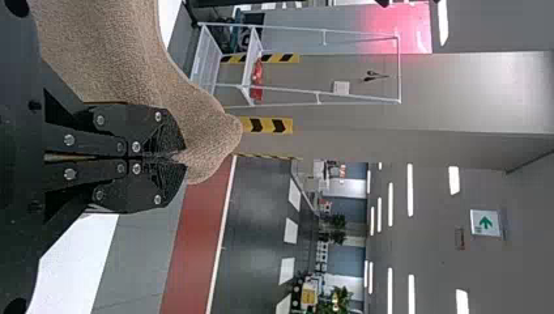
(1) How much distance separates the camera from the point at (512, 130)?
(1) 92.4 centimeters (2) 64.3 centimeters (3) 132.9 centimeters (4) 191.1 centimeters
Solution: 4
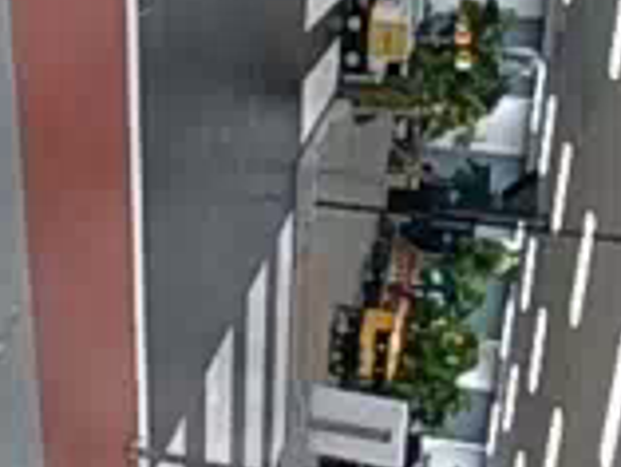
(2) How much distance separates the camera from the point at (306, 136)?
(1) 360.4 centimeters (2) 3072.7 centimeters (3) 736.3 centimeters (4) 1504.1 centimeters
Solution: 3
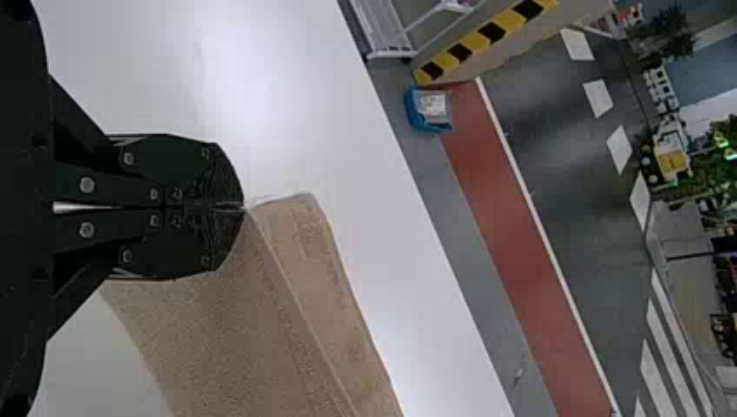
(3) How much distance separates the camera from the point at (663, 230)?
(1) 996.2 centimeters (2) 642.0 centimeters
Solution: 2
